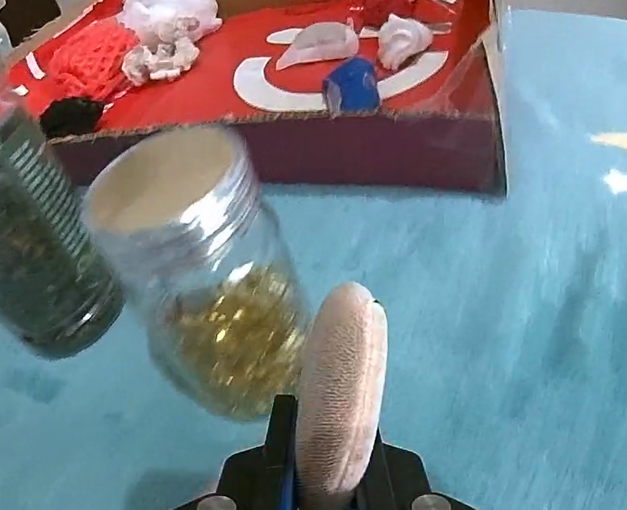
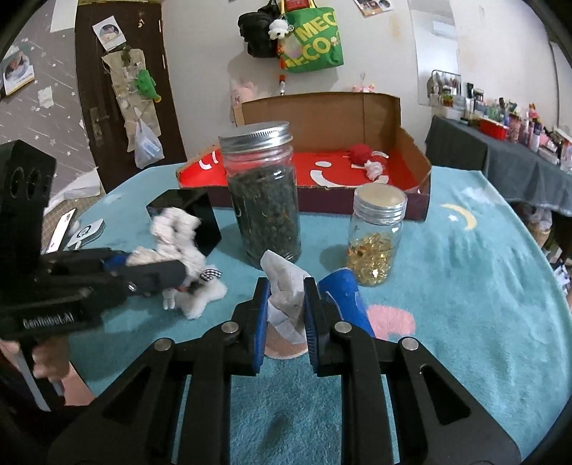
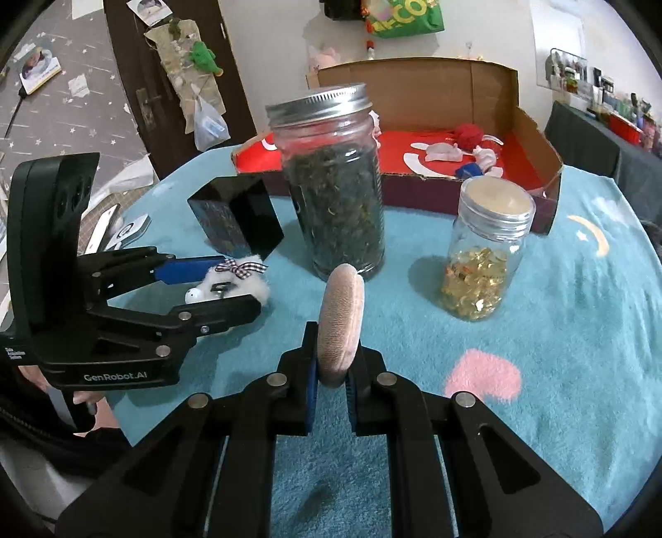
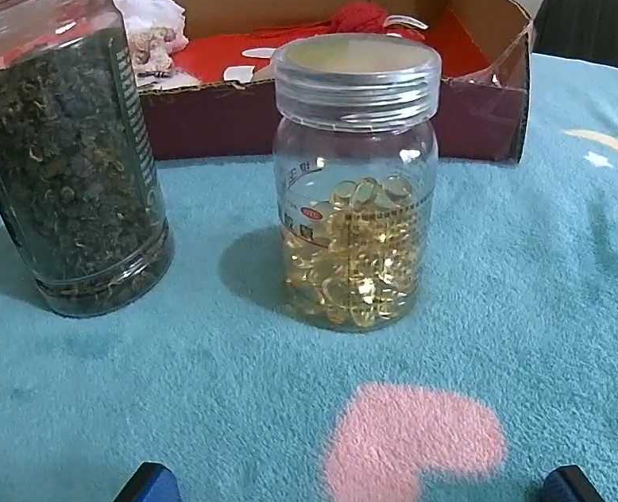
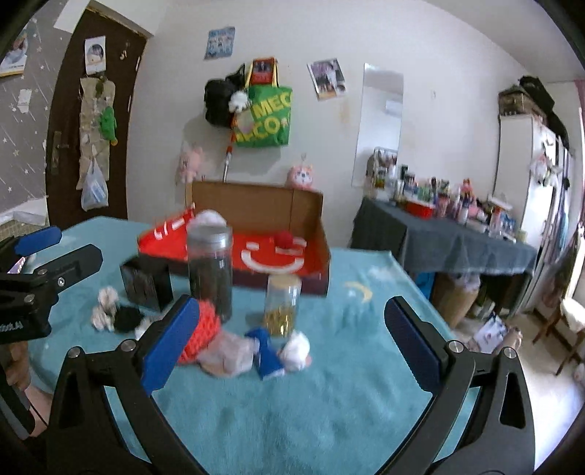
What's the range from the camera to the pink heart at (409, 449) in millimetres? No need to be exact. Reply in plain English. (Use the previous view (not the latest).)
Looks like 111mm.
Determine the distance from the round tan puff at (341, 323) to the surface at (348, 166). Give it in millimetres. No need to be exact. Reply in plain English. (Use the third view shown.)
I get 80mm.
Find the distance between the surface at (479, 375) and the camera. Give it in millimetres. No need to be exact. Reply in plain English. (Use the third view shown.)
Its depth is about 112mm.
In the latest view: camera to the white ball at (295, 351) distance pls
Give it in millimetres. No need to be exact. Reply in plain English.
The white ball at (295, 351) sits about 222mm away.
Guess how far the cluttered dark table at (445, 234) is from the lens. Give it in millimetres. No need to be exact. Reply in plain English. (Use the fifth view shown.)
Close to 787mm.
